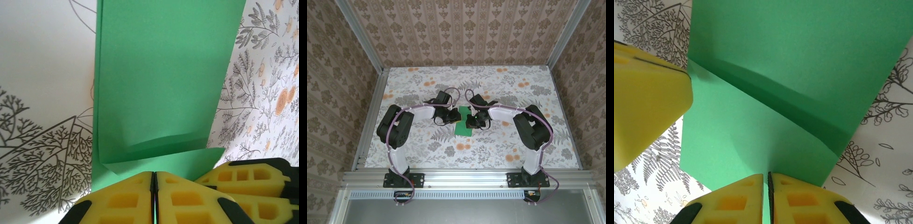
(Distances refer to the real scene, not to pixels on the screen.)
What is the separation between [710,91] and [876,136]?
0.272ft

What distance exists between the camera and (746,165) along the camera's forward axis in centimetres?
10.2

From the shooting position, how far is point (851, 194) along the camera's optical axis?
0.09 meters

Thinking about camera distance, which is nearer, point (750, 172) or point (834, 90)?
point (834, 90)

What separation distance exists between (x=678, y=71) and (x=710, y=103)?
0.03m

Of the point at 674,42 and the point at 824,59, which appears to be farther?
the point at 674,42

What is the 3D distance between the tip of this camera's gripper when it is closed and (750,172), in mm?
13

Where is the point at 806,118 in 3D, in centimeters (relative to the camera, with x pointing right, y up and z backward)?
(1.9, -0.3, -8.2)

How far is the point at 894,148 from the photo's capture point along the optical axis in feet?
0.23

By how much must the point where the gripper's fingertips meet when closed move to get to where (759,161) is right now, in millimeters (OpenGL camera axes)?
(-4, 9, -4)

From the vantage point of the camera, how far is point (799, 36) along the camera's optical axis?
0.241ft

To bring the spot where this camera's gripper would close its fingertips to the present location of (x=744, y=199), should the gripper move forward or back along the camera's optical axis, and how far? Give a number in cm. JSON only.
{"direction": "back", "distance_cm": 2.4}

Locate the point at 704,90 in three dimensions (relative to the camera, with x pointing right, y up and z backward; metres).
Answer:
(-0.034, 0.012, -0.103)

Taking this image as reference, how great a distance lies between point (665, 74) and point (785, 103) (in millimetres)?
50

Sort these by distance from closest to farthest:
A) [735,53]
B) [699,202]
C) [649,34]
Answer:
[699,202] → [735,53] → [649,34]

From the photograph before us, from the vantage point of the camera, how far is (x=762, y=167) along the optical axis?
0.320 feet

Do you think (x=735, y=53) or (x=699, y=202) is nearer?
(x=699, y=202)

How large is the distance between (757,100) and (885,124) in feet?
0.18

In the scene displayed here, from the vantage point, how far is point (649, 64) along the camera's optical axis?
7.0 centimetres

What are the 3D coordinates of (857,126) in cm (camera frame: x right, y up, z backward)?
(3.8, -0.6, -7.4)

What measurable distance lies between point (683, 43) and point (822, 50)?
0.08 metres

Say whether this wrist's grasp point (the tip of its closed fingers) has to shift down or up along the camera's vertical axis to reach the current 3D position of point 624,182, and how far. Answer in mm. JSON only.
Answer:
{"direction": "down", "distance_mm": 47}

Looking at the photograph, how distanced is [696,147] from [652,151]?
65mm

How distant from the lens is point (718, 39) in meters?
0.09

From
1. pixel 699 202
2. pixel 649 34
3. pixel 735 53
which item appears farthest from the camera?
pixel 649 34

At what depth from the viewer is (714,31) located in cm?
9.1

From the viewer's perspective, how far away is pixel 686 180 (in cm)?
14.7
